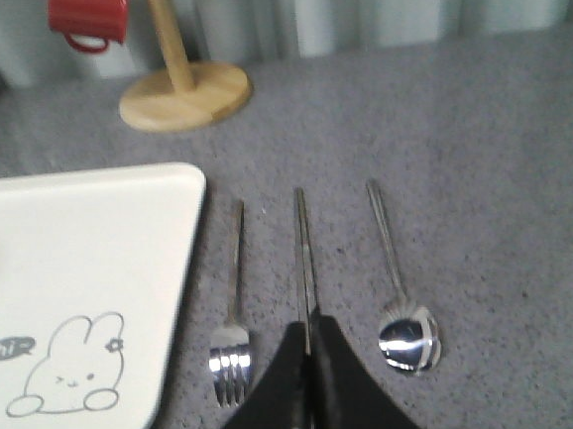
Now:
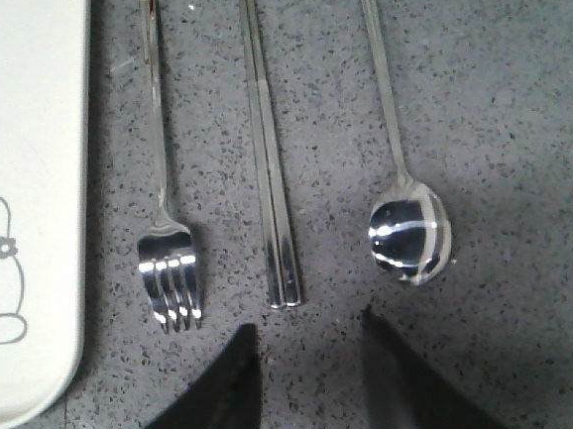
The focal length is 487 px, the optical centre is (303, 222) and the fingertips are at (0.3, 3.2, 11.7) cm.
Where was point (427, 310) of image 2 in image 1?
[426, 394]
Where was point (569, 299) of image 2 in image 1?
[541, 387]
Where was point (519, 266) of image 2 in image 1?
[497, 362]
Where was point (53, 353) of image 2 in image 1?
[135, 413]
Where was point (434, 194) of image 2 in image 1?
[427, 312]
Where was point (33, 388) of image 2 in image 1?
out of view
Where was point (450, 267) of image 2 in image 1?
[442, 362]
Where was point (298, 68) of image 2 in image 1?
[330, 240]
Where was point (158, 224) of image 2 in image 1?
[224, 326]
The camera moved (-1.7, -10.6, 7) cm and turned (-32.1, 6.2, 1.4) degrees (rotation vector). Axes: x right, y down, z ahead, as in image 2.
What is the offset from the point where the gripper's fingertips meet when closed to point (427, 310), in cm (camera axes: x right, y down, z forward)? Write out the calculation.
In image 1: (426, 394)
Lens distortion: small
Corrected for the turn = (426, 394) rotated by (32.1, -6.2, -1.4) degrees = (368, 110)
Shift in y = 110 − 310 = -200 px
Pixels from centre = 110 − 222 = -112 px
Depth = (focal length × move down − pixels from centre × move ahead) / shift = (487 × (-10.6) − (-112) × 7) / (-200) = (-5162.2 − (-784)) / (-200) = -4378.2 / (-200) = 21.9 cm
Right of the camera = (x − centre x) × depth / focal length = (427 − 303) × 21.9 / 487 = 5.6 cm
Down from the camera = (y − centre y) × depth / focal length = (310 − 222) × 21.9 / 487 = 4.0 cm
From the fingertips = (right, down, depth) − fingertips = (5.6, 4.0, 21.9) − (0.3, 3.2, 11.7) = (5.3, 0.8, 10.2) cm
Between the fingers? no
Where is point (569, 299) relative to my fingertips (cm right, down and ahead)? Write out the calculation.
In image 1: (541, 387)
Lens distortion: small
Corrected for the turn = (541, 387) rotated by (32.1, -6.2, -1.4) degrees = (474, 100)
Shift in y = 100 − 299 = -199 px
Pixels from centre = 100 − 222 = -122 px
Depth = (focal length × move down − pixels from centre × move ahead) / shift = (487 × (-10.6) − (-122) × 7) / (-199) = (-5162.2 − (-854)) / (-199) = -4308.2 / (-199) = 21.6 cm
Right of the camera ≈ 11.6 cm
Down from the camera ≈ 3.4 cm
From the fingertips = (right, down, depth) − fingertips = (11.6, 3.4, 21.6) − (0.3, 3.2, 11.7) = (11.3, 0.2, 9.9) cm
Between the fingers? no
